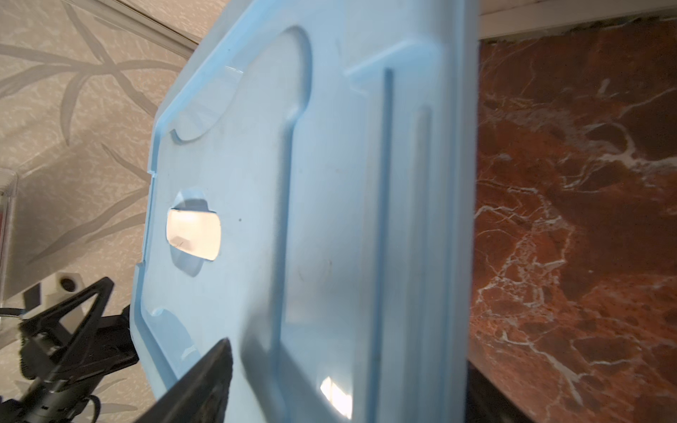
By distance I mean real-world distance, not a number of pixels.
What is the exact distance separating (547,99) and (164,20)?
0.61 m

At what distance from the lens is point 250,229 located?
10.2 cm

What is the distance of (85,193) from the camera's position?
18.72 inches

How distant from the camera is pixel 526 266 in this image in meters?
0.19

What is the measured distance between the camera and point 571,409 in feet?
0.55

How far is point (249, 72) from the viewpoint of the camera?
11.1 centimetres

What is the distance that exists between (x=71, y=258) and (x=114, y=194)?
14.9 cm

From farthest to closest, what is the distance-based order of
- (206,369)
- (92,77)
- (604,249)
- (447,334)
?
(92,77) → (604,249) → (206,369) → (447,334)

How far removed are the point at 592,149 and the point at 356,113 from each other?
197 millimetres

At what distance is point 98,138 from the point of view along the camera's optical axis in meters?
0.47

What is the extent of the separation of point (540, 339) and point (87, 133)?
735 millimetres

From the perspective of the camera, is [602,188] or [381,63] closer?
[381,63]

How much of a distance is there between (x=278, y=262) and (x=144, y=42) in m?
0.63

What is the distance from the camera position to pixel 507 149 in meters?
0.20

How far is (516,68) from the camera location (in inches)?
7.96

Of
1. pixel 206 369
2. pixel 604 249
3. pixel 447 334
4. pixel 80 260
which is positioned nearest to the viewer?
pixel 447 334

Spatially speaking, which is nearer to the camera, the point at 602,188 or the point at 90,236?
the point at 602,188

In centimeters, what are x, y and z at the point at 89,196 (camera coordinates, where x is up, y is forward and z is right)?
(3.0, 48.1, -52.0)

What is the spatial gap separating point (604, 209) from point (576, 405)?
0.12 m

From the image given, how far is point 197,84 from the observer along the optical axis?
165mm

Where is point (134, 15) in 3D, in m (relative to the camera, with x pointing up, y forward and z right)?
(0.341, 0.432, -0.379)

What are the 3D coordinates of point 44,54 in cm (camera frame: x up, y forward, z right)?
(25.2, 39.3, -50.5)
